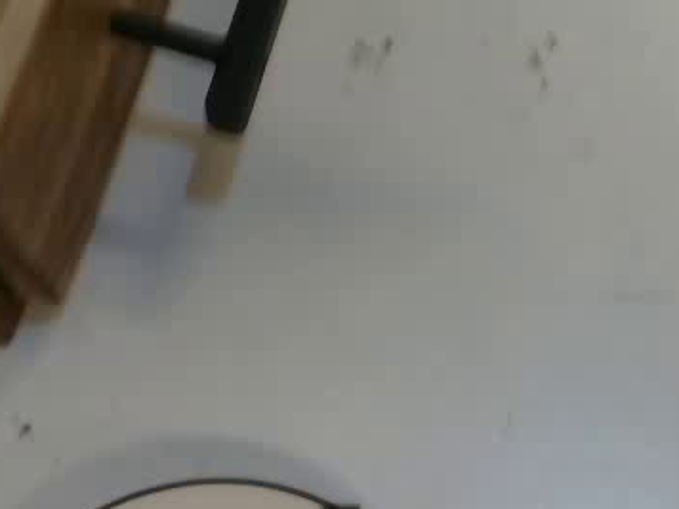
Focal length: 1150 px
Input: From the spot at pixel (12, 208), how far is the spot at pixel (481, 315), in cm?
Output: I'd say 18 cm.
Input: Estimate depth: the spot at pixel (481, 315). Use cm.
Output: I'd say 46 cm.
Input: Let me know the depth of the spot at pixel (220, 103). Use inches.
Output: 16 in, roughly.
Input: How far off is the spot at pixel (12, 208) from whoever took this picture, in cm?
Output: Roughly 38 cm.
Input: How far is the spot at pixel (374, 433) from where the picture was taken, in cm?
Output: About 44 cm.
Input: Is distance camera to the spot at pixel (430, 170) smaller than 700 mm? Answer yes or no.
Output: Yes
